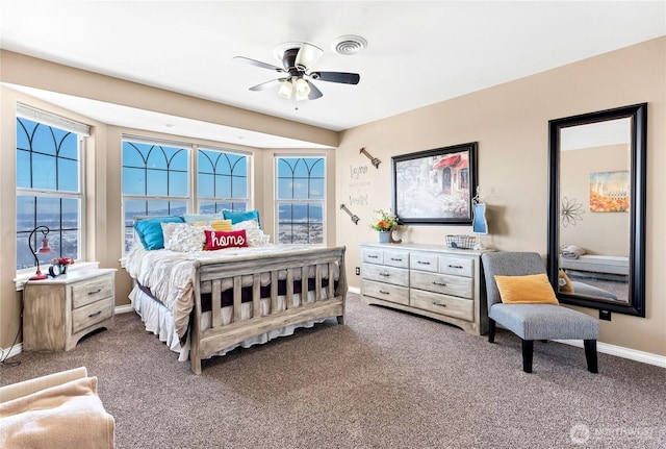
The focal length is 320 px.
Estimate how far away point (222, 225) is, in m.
4.098
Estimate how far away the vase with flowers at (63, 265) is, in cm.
305.1
